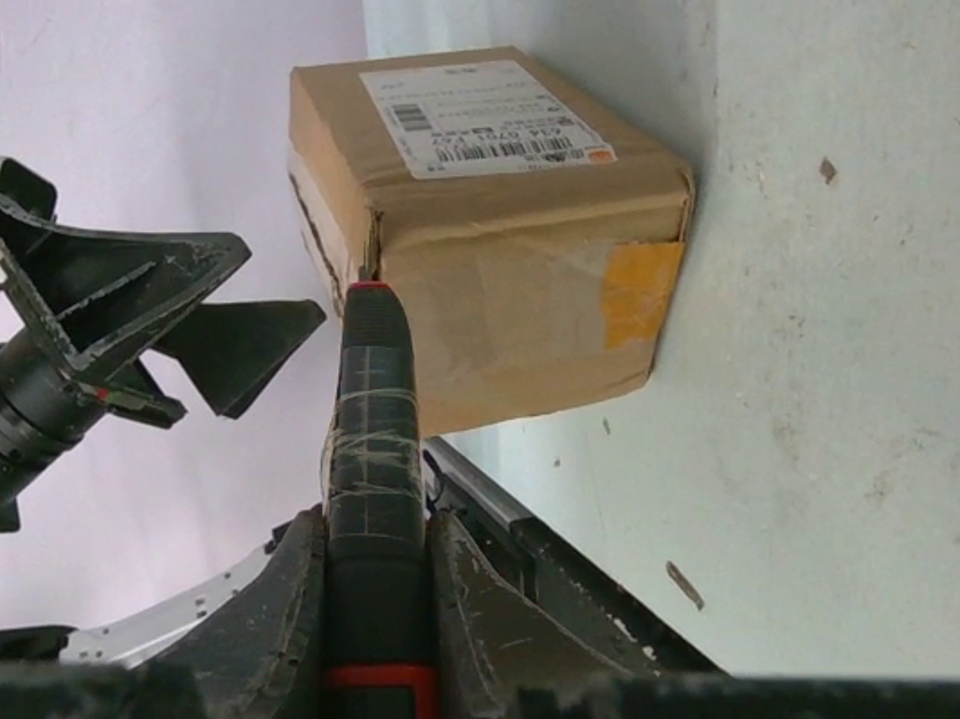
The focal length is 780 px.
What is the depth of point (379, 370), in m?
0.16
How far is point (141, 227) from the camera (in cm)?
76.8
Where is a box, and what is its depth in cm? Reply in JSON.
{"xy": [521, 202], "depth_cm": 26.8}
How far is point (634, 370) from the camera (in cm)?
32.8
